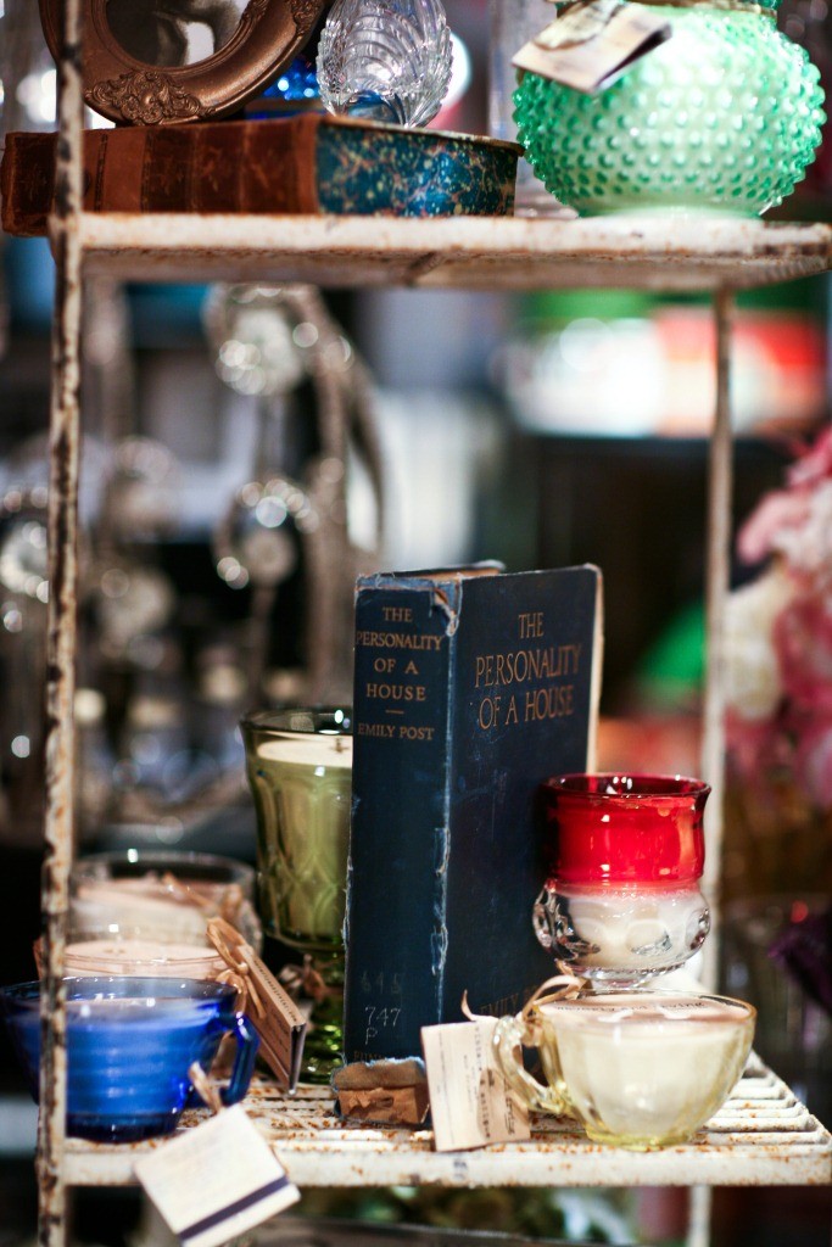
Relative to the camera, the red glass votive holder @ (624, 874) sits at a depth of 985 millimeters.
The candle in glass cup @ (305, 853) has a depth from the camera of 1061 millimeters.
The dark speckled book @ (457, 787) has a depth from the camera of 973 millimeters.
